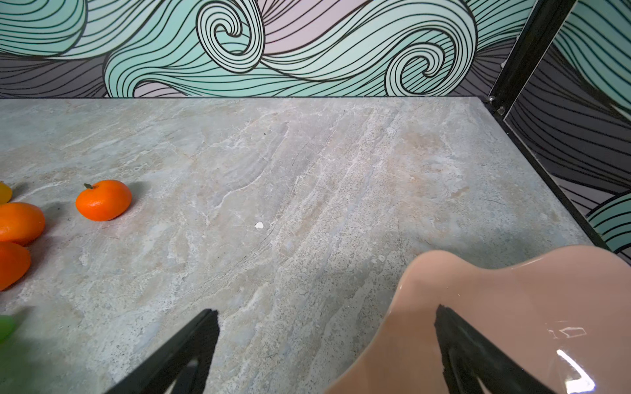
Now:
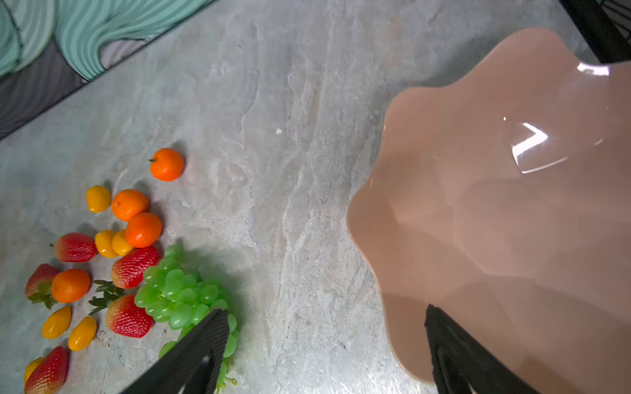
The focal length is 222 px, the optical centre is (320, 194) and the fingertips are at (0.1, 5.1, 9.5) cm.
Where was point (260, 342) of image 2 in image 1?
out of view
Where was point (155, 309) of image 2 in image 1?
out of view
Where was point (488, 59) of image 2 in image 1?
[542, 261]
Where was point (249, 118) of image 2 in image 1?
[235, 196]
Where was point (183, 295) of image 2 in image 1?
out of view
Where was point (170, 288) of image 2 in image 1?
out of view
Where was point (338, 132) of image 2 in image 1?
[329, 260]
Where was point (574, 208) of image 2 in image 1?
out of view
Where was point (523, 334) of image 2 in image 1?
out of view
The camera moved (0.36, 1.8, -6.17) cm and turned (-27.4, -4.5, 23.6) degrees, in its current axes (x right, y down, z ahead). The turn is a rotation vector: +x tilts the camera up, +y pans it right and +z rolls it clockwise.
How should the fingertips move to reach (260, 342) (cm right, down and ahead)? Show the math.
Same point in image 1: out of view, so can't triangulate
Depth by eye ≈ 24.4 cm
Right of the camera ≈ -6.7 cm
Down from the camera ≈ 15.2 cm
From the fingertips = (right, down, depth) − fingertips = (-6.7, 15.2, 24.4) − (0.1, 5.1, 9.5) = (-6.8, 10.1, 14.9) cm
Would closing now pinch that exact spot? no
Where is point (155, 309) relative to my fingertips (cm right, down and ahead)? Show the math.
Same point in image 1: out of view, so can't triangulate
Depth by eye ≈ 23.8 cm
Right of the camera ≈ -17.8 cm
Down from the camera ≈ 11.5 cm
From the fingertips = (right, down, depth) − fingertips = (-17.8, 11.5, 23.8) − (0.1, 5.1, 9.5) = (-17.9, 6.4, 14.3) cm
Would closing now pinch that exact spot? no
